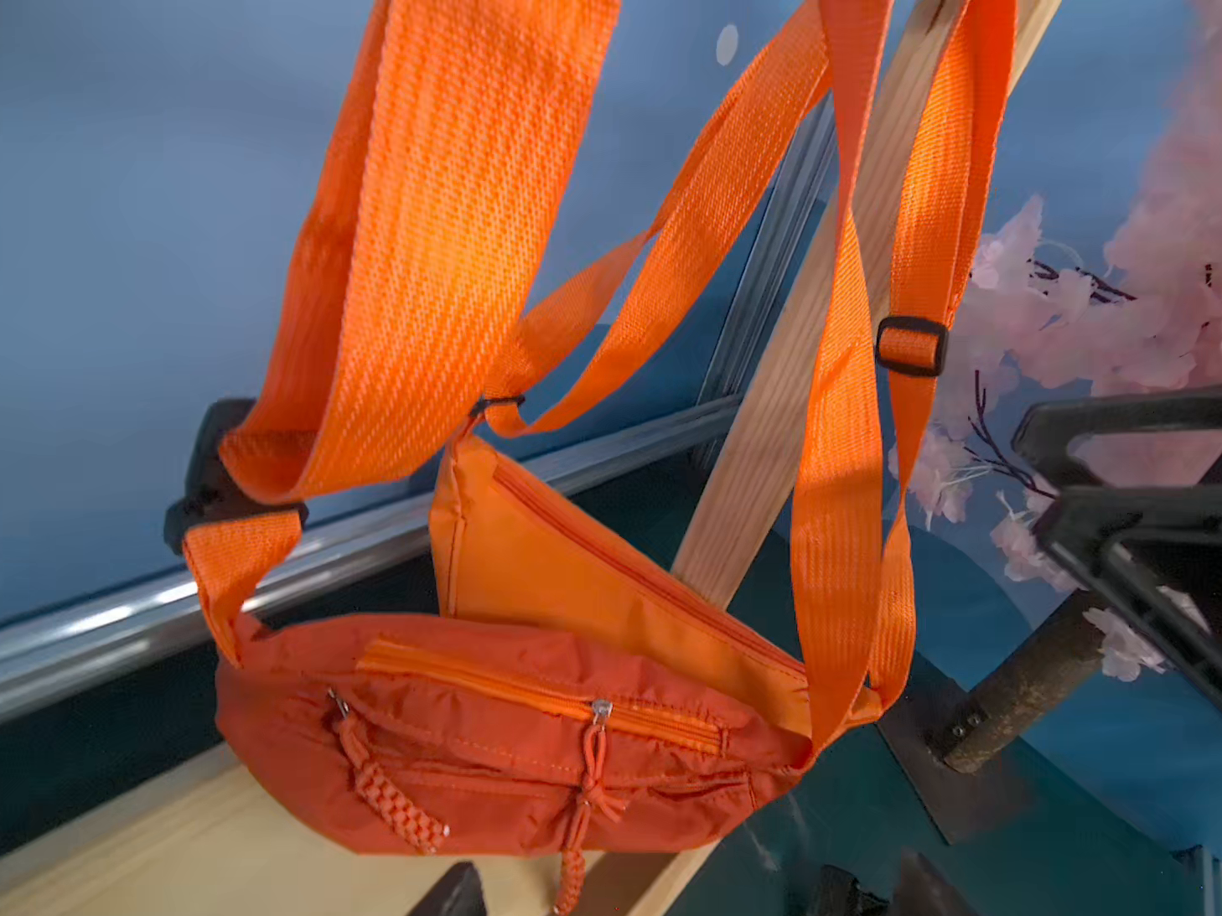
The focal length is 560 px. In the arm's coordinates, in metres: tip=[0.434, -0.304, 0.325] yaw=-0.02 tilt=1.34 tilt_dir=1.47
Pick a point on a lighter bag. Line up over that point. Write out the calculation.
Lighter bag: at (592, 575)
Spot straight below the gripper: below the picture
Gap right in the picture ≈ -0.010 m
Gap up in the picture ≈ 0.222 m
Picture right, in the arm's axes = (cos(yaw), sin(yaw)) = (cos(-0.02), sin(-0.02)) = (1.000, -0.020)
Picture up, in the arm's axes = (-sin(yaw), cos(yaw)) = (0.020, 1.000)
Move = gap right × picture right + gap up × picture up = -0.010 × (1.000, -0.020) + 0.222 × (0.020, 1.000) = (-0.006, 0.222) m
New position = tip + move = (0.434, -0.304) + (-0.006, 0.222) = (0.428, -0.082) m
Length of the move = √((-0.006)² + 0.222²) = 0.222 m
Already lined up (within 0.02 m)? 0.222 ≥ 0.02, so no
